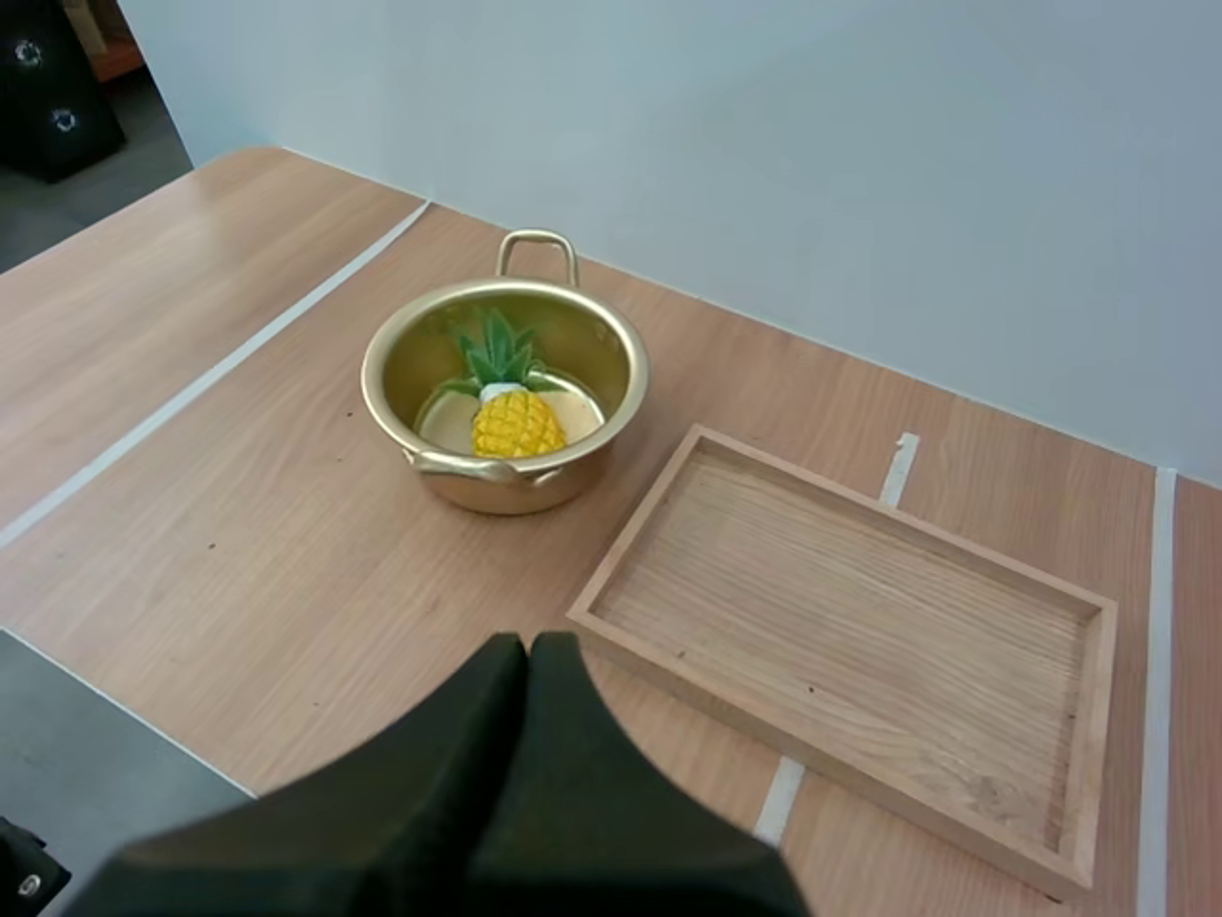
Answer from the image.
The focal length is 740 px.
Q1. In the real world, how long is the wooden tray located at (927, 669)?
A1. 10.2 inches.

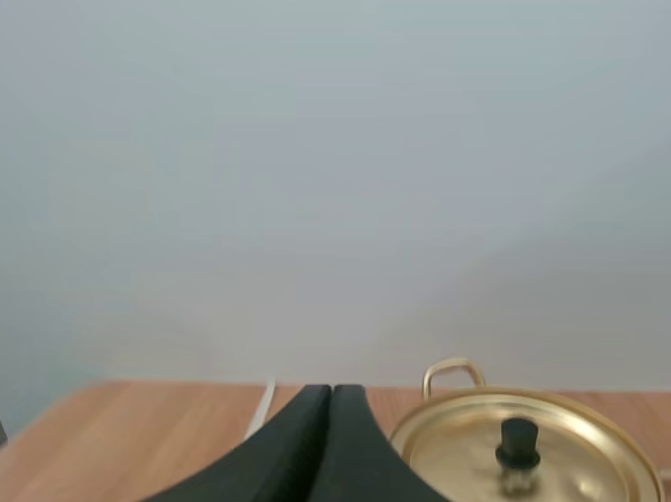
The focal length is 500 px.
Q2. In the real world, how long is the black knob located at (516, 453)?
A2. 1.2 inches.

